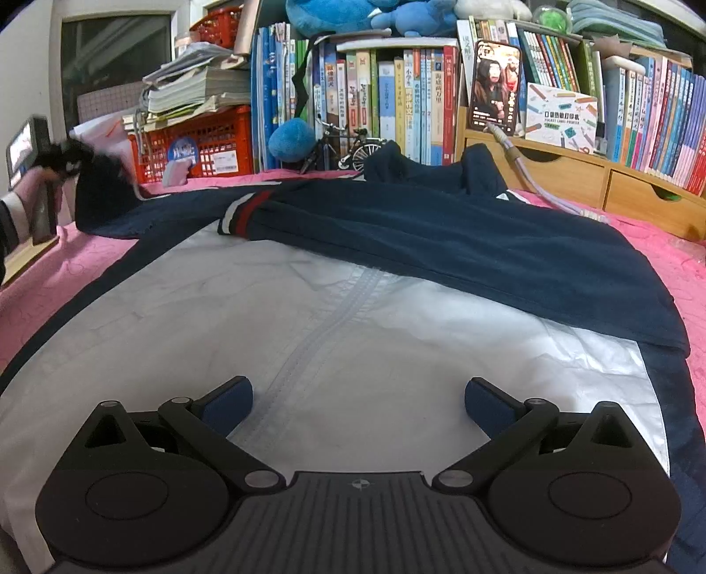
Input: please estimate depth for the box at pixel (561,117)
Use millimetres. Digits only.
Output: 362
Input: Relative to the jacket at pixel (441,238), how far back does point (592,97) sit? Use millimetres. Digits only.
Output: 67
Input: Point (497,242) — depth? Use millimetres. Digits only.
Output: 249
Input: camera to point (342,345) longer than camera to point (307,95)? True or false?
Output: False.
